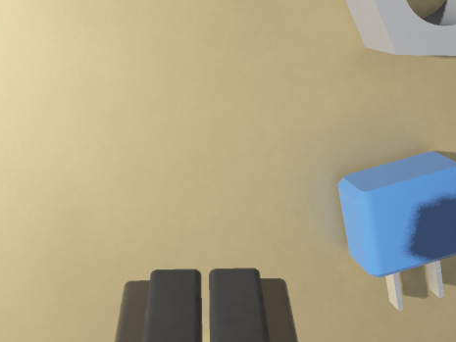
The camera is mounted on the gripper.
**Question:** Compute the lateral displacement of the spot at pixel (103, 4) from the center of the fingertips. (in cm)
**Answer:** 2.4 cm left.

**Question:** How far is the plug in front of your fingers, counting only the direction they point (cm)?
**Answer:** 7.7 cm.

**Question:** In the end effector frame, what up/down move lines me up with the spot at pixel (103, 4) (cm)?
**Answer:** 2.7 cm up.

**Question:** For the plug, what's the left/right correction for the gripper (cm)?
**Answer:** 5.4 cm right.

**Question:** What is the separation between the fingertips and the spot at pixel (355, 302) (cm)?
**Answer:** 11.9 cm.

